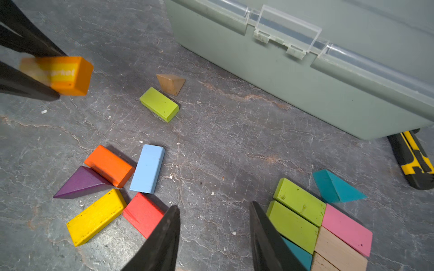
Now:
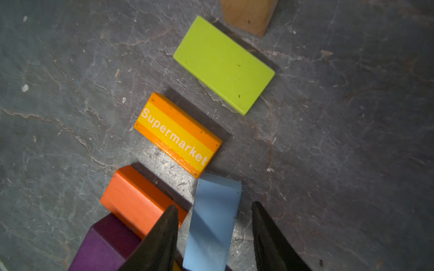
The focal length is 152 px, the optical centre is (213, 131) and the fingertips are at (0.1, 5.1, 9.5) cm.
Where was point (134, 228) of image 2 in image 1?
[103, 173]
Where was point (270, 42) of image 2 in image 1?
[179, 98]
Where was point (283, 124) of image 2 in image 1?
[184, 125]
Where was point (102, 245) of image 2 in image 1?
[86, 175]
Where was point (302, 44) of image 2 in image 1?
[190, 99]
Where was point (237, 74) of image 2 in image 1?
[164, 105]
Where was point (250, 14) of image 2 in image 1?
[169, 87]
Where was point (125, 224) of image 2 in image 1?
[98, 172]
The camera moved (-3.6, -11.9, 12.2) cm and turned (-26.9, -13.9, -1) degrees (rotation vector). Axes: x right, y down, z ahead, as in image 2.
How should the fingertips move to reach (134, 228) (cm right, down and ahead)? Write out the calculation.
Same point in image 1: (103, 173)
Lens distortion: small
Corrected for the turn = (103, 173) rotated by (26.9, 13.9, 1) degrees = (153, 98)
Parallax in y = 98 - 228 = -130 px
Pixels from centre = 98 - 131 = -33 px
Depth = (focal length * move down - pixels from centre * move ahead) / parallax = (152 * (-11.9) - (-33) * 12.2) / (-130) = (-1808.8 - (-402.6)) / (-130) = -1406.2 / (-130) = 10.8 cm
Right of the camera ≈ -5.6 cm
Down from the camera ≈ 6.5 cm
From the fingertips = (right, down, depth) - fingertips = (-5.6, 6.5, 10.8) - (0.1, 5.1, 9.5) = (-5.7, 1.4, 1.3) cm
Would closing now pinch that exact spot? no
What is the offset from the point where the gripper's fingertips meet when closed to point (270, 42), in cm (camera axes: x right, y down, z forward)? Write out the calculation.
Same point in image 1: (179, 98)
Lens distortion: small
Corrected for the turn = (179, 98) rotated by (26.9, 13.9, 1) degrees = (215, 9)
Parallax in x = 215 - 270 = -55 px
Pixels from centre = 215 - 213 = 2 px
Depth = (focal length * move right - pixels from centre * move ahead) / parallax = (152 * (-3.6) - 2 * 12.2) / (-55) = (-547.2 - 24.4) / (-55) = -571.6 / (-55) = 10.4 cm
Right of the camera ≈ 3.9 cm
Down from the camera ≈ -5.7 cm
From the fingertips = (right, down, depth) - fingertips = (3.9, -5.7, 10.4) - (0.1, 5.1, 9.5) = (3.8, -10.8, 0.9) cm
Would closing now pinch that exact spot? no
